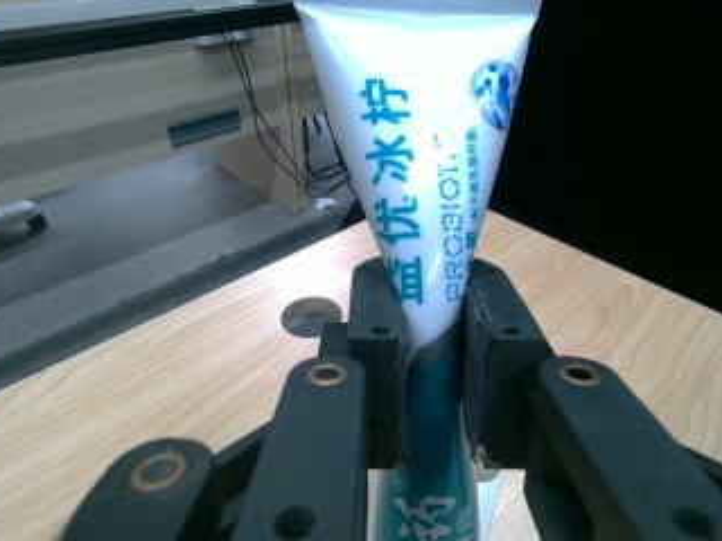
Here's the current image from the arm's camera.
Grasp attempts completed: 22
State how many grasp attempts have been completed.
22 grasp attempts have been completed.
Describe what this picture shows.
A black robotic gripper is at work above a light wood-grain desk, with a printed white and teal tube between its jaws and some dark cables hanging in the background.
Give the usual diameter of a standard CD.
About 12 centimetres
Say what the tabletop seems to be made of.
Wood or wood-look laminate
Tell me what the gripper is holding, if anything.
It is holding a white and teal tube with blue Chinese writing on it.
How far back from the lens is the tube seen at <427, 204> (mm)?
82 millimeters
